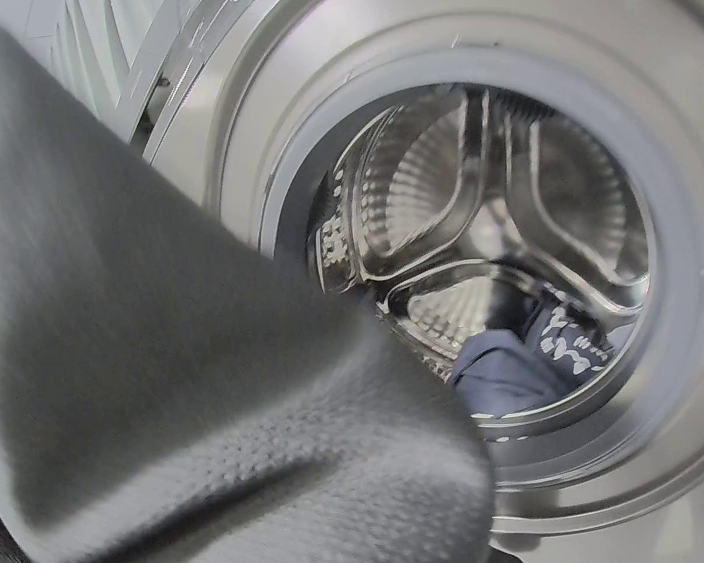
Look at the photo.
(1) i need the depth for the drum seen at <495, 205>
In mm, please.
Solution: 401
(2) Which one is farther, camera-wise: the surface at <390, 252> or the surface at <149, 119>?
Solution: surface at <390, 252>
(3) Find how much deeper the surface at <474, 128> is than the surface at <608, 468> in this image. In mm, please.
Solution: 243
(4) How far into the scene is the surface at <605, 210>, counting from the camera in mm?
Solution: 336
